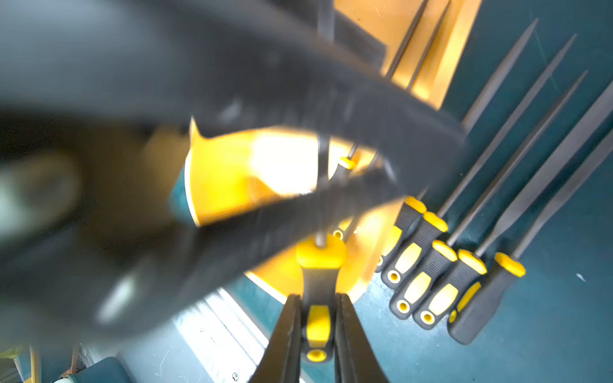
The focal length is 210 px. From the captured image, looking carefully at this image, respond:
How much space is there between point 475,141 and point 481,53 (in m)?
0.05

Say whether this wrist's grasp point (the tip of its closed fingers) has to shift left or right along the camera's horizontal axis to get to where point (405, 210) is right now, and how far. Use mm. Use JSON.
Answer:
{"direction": "right", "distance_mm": 69}

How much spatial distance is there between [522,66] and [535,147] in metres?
0.04

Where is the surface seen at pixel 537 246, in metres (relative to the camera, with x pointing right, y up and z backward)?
(0.140, -0.032, -0.130)

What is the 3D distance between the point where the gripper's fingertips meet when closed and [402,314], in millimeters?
102

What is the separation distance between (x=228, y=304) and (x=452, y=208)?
252 mm

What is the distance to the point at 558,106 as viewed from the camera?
0.395 ft

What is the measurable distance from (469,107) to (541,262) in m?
0.10

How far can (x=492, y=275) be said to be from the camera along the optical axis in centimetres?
13.8

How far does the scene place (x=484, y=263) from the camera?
0.14 m

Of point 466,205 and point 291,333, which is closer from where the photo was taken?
point 291,333

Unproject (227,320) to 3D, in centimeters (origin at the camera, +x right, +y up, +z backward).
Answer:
(-9.6, -14.8, -26.0)

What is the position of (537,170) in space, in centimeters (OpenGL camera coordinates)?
(13.7, 1.1, -12.7)

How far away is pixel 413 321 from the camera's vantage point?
0.540 ft

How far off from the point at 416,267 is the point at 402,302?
2.7cm

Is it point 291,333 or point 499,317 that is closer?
point 291,333

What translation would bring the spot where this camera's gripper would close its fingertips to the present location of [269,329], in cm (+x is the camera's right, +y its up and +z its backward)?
(-4.1, -9.0, -13.7)

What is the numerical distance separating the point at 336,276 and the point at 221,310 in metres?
0.24

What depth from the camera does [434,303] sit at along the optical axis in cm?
15.1

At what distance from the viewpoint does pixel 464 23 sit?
88mm

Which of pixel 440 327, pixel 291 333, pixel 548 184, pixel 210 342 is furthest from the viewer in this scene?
pixel 210 342

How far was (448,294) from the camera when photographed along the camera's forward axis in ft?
0.48

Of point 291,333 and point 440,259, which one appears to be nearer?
point 291,333

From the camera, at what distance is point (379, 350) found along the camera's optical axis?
0.18 meters

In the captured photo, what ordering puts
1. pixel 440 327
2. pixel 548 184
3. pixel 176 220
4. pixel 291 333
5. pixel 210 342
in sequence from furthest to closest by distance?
pixel 210 342
pixel 440 327
pixel 548 184
pixel 291 333
pixel 176 220

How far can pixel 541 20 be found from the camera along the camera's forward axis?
12.1 centimetres

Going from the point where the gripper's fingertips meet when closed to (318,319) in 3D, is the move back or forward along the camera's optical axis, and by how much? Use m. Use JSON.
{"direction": "back", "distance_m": 0.017}
